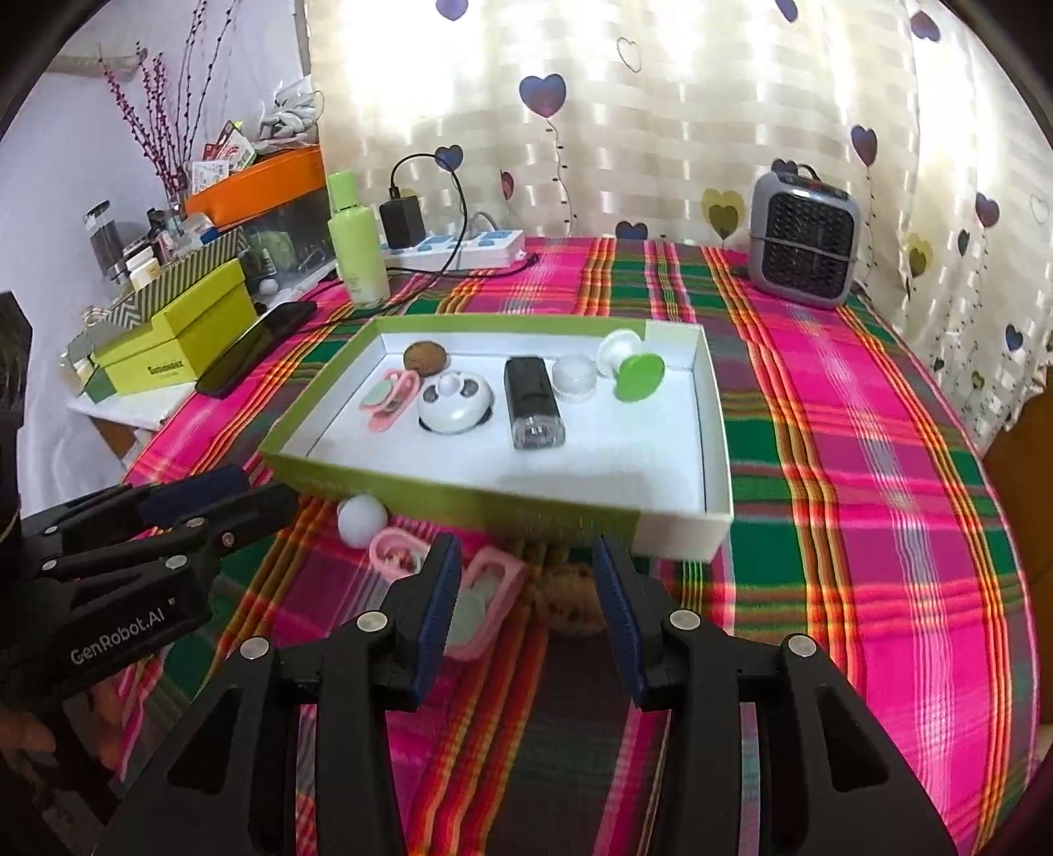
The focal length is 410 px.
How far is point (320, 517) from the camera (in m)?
0.202
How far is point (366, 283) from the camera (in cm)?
37.6
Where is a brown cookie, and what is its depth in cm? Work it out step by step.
Location: (426, 357)
Endpoints: (403, 359), (447, 359)
Size in pixels = 447 - 403 = 44 px
Physical size: about 3.1 cm
Distance from the camera = focal length * physical size / size in pixels = 410 * 3.1 / 44 = 28.9 cm
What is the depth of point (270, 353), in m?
0.356
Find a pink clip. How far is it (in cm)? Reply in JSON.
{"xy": [403, 382], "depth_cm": 24.9}
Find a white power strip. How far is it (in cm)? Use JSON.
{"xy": [491, 247], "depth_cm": 41.9}
